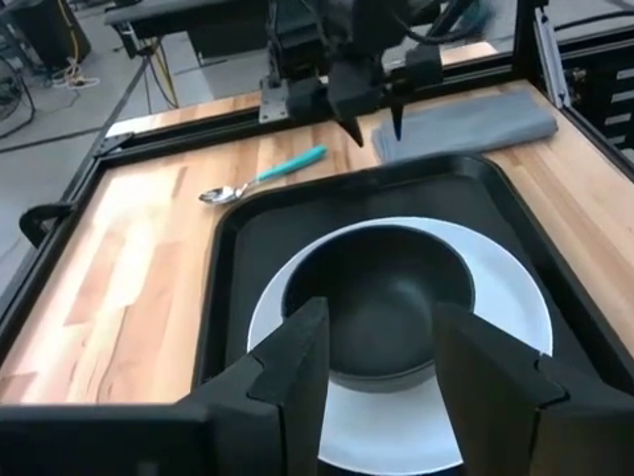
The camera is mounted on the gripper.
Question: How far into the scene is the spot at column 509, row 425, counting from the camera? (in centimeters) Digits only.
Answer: 6.5

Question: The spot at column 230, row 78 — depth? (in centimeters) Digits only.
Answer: 350.6

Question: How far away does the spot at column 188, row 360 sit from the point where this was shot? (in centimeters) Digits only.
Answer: 42.8

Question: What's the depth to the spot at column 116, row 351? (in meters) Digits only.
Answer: 0.458

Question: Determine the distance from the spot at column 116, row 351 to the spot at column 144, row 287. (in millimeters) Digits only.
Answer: 86

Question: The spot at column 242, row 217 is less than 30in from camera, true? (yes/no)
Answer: yes

